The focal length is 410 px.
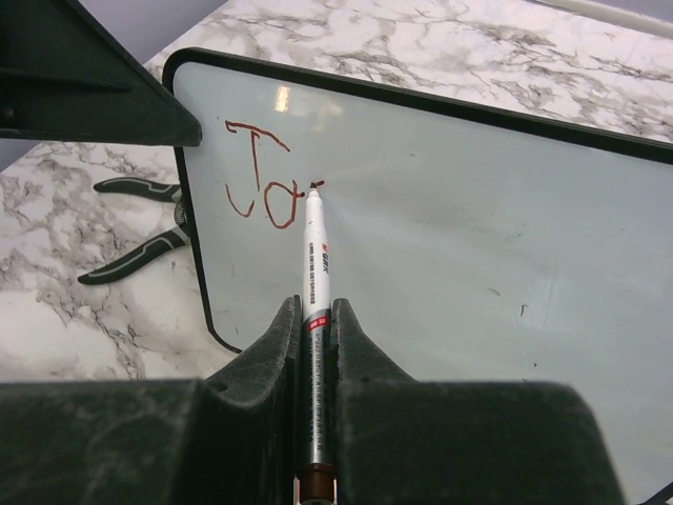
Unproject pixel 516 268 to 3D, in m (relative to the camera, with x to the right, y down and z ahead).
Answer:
(0.076, 0.006, 0.177)

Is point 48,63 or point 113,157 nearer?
point 48,63

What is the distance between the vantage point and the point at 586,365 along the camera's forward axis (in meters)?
0.19

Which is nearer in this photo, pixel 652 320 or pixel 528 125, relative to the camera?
pixel 528 125

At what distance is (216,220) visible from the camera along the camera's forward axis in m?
0.24

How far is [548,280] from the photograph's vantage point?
17.4 centimetres

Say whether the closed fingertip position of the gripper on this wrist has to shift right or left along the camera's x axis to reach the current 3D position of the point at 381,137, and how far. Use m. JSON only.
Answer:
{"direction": "right", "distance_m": 0.023}

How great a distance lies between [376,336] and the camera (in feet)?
0.79

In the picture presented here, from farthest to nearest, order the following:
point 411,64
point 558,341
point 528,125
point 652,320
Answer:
point 411,64 > point 558,341 > point 652,320 > point 528,125

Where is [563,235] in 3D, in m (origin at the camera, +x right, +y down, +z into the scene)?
(0.087, -0.008, 0.160)

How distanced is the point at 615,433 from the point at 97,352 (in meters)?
0.37

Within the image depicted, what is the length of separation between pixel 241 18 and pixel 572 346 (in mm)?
582

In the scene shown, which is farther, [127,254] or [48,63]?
[127,254]

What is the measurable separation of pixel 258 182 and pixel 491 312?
0.13 metres

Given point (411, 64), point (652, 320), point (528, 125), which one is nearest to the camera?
point (528, 125)

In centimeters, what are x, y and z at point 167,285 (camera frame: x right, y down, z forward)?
(-15.3, 2.7, 36.5)

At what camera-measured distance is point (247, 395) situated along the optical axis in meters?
0.07

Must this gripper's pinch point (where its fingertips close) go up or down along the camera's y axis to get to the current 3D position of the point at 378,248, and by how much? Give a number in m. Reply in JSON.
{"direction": "up", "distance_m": 0.023}

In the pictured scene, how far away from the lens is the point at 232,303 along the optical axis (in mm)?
278

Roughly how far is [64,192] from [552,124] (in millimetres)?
467

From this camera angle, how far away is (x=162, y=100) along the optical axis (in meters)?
0.19

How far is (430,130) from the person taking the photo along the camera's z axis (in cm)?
15.8

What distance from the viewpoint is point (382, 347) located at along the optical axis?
0.24m

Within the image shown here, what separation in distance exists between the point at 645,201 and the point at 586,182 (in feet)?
0.07

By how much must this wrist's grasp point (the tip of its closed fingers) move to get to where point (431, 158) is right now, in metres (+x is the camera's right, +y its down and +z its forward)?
(0.042, -0.058, 0.015)

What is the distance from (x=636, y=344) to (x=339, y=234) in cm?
14.1

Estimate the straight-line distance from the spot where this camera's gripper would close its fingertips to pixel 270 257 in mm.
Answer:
98
